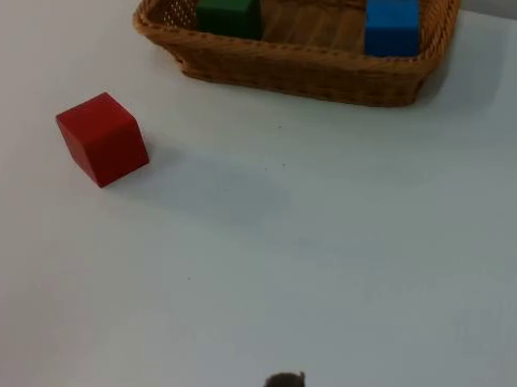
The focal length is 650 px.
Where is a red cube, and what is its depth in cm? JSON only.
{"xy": [102, 139], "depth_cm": 52.8}
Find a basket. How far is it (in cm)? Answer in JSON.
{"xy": [303, 73], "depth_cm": 59.9}
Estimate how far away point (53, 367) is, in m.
0.444
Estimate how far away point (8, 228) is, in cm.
52.7
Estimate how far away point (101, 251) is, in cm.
51.0
